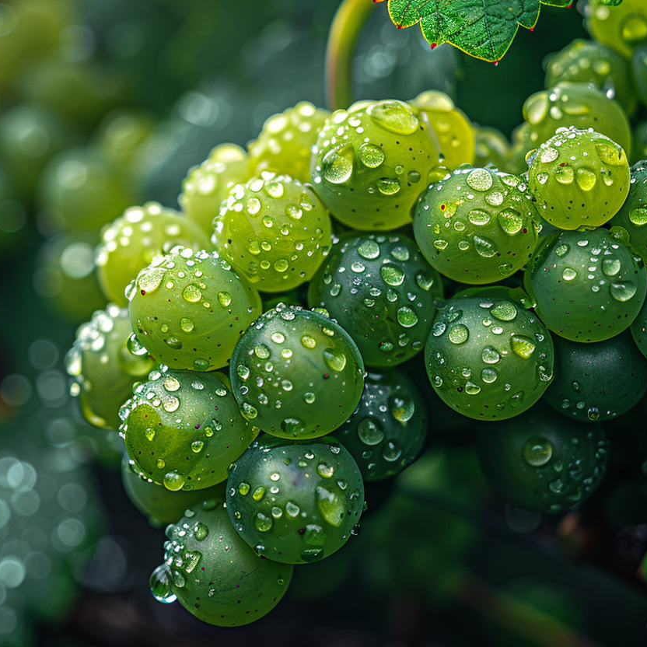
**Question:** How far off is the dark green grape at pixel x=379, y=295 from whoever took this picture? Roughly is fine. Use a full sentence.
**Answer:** From the lens, the dark green grape at pixel x=379, y=295 is about 0.12 m away.

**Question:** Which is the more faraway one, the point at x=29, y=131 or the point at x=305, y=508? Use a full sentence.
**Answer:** Ranking the point at x=29, y=131 and the point at x=305, y=508 by depth, the farther comes out as the point at x=29, y=131.

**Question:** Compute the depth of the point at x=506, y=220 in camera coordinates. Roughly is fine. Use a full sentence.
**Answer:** The depth of the point at x=506, y=220 is 0.12 m.

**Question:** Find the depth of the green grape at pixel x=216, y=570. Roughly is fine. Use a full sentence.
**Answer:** As far as I can tell, the green grape at pixel x=216, y=570 is 0.12 m from the camera.

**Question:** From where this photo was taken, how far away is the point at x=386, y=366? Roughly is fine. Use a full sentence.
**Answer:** From the viewpoint of this photo, the point at x=386, y=366 is 0.13 m away.

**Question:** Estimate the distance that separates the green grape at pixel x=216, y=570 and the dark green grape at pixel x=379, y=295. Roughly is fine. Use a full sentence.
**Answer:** The green grape at pixel x=216, y=570 and the dark green grape at pixel x=379, y=295 are 0.04 m apart.

